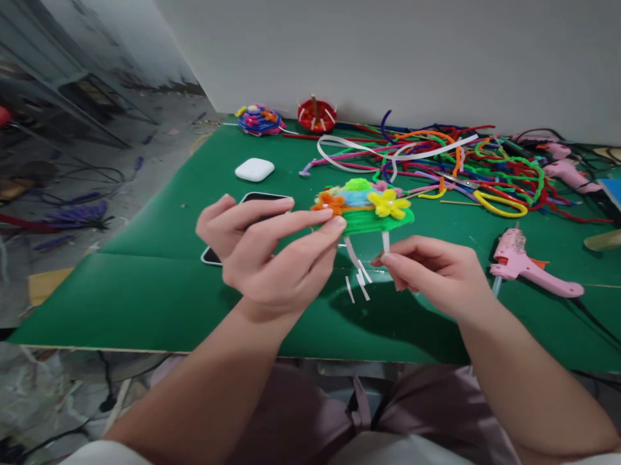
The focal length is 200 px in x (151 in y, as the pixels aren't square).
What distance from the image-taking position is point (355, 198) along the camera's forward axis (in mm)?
134

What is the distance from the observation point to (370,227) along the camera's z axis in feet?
0.402

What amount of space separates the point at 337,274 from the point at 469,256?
0.568 feet

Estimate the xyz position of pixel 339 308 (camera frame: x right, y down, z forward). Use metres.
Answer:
(0.036, 0.122, 0.244)

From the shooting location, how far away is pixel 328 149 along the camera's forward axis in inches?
16.17

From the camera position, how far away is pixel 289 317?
17.0cm

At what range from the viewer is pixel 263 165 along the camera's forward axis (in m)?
0.383

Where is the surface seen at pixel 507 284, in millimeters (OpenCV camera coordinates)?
(265, 96, 218)

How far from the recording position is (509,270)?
0.210 m

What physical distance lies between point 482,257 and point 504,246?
35 mm

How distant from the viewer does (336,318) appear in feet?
0.787

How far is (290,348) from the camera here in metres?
0.236

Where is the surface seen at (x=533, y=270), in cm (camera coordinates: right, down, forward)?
(29.1, 6.7, 20.2)

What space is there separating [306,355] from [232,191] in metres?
0.321

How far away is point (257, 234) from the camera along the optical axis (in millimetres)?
114

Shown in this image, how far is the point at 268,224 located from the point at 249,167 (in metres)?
0.302

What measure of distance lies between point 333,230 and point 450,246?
0.085 metres
